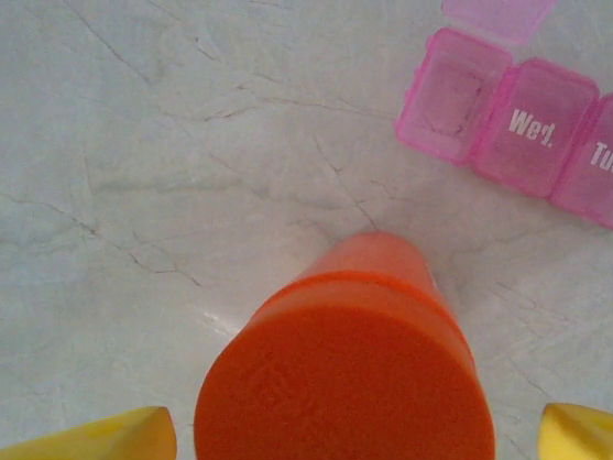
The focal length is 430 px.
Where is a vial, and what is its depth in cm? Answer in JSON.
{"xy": [347, 407], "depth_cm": 7.0}
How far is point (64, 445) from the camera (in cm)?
7.3
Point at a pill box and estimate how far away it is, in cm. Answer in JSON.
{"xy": [539, 143], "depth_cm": 13.8}
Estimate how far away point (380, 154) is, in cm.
16.7
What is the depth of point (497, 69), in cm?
13.7
